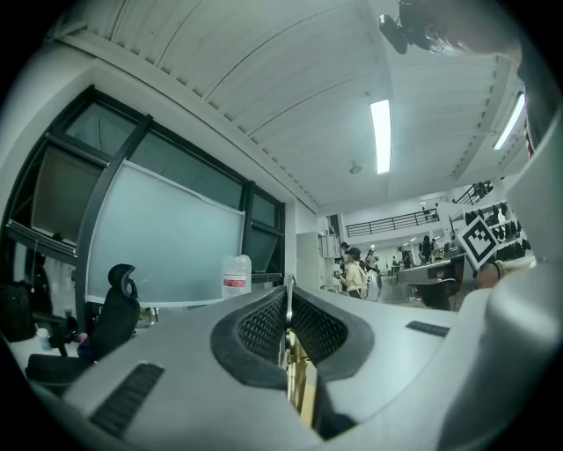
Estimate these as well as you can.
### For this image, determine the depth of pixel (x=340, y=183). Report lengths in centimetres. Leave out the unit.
254.4

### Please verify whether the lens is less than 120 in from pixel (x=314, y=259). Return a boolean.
true

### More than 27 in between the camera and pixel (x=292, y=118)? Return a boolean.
true

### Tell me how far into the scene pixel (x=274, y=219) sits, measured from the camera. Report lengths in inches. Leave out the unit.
105.6

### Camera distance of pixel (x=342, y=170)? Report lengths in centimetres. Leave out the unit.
217.2

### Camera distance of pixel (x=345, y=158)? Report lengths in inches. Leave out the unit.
74.6

